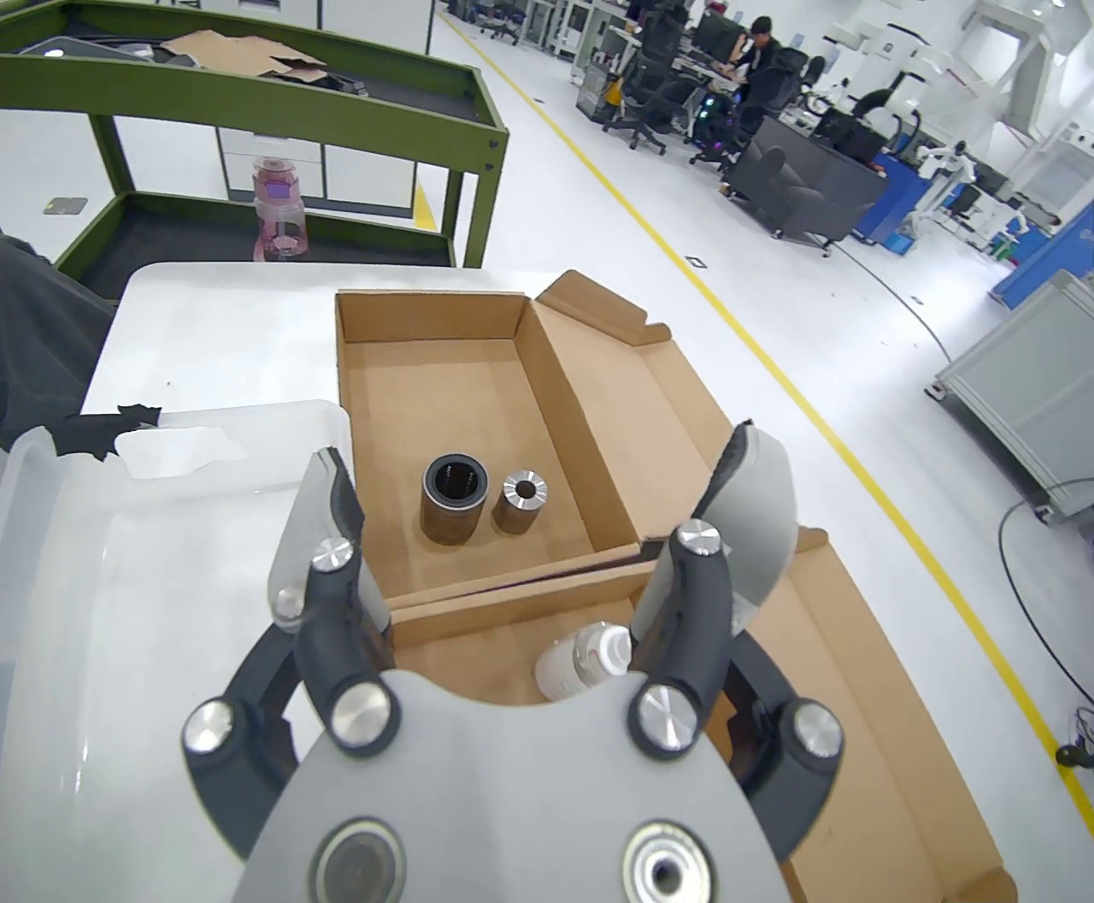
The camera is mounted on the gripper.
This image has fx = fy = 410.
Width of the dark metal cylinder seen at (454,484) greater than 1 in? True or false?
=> true
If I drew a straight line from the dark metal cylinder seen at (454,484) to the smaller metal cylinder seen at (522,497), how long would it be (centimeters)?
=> about 6.3 cm
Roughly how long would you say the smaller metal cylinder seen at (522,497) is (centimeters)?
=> about 6.1 cm
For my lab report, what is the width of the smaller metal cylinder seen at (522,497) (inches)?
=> about 1.4 in
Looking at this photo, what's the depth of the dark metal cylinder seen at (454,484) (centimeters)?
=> about 34.1 cm
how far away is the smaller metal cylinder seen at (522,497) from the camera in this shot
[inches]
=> about 14.5 in
